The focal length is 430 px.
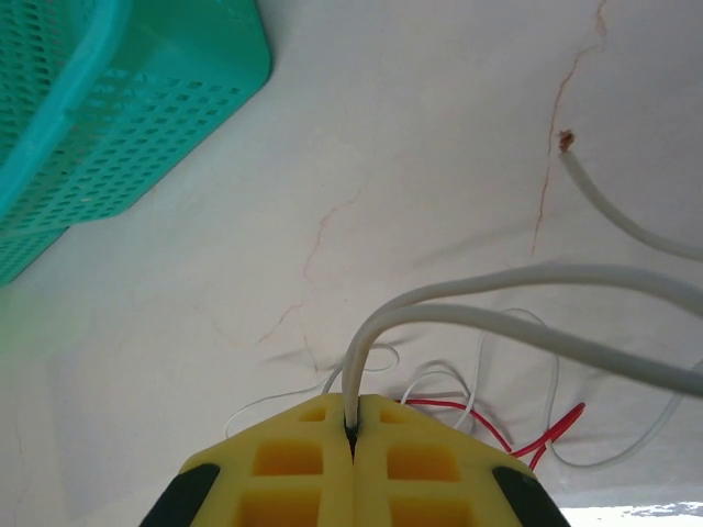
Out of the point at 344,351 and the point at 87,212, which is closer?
the point at 344,351

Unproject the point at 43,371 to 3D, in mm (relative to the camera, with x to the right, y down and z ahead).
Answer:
(-313, 111, 437)

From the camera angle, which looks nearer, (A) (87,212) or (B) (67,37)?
(A) (87,212)

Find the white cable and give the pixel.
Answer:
[352,379]

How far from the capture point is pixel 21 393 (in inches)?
18.69

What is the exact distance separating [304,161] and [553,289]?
13.6cm

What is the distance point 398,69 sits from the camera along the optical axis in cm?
19.5

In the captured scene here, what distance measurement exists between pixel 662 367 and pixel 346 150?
0.155m

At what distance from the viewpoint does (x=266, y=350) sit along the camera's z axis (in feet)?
0.809

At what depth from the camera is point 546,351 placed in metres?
0.159

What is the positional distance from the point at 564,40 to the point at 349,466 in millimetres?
163

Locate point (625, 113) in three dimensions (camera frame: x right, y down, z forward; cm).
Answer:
(9.3, -5.1, 14.4)

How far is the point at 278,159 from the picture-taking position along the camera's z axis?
0.783 feet

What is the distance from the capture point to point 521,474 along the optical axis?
6.2 centimetres

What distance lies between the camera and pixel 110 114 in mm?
190

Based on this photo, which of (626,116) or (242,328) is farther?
(242,328)

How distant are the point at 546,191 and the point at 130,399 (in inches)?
13.01

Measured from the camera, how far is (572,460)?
0.155m
